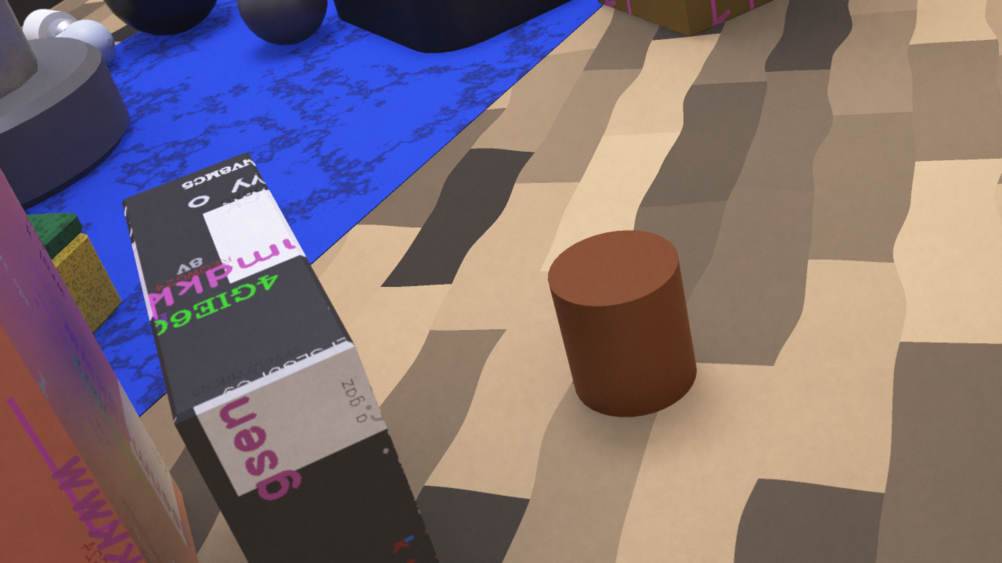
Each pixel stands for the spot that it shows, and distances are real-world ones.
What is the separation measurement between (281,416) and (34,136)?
0.289 metres

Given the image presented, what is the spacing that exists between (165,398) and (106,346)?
0.039 metres

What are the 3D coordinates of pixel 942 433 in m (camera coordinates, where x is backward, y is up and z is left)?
(-0.202, -0.029, -0.085)

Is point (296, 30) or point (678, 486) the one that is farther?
point (296, 30)

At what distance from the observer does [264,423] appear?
14.2 cm

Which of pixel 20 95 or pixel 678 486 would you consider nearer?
pixel 678 486

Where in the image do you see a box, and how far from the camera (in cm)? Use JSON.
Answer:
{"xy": [268, 377], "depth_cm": 14.0}

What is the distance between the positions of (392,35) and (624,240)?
0.254 metres

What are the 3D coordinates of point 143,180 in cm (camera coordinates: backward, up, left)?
(-39.2, 3.8, 13.2)

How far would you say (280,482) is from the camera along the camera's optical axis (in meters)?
0.148

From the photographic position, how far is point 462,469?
0.737ft

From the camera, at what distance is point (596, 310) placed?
0.693 ft

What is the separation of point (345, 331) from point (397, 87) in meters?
0.278

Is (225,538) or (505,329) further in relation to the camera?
(505,329)

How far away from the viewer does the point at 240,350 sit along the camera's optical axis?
0.481 feet

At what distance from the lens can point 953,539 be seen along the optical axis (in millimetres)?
182

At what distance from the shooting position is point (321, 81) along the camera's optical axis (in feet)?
1.424

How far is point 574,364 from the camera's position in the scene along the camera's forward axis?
227 mm
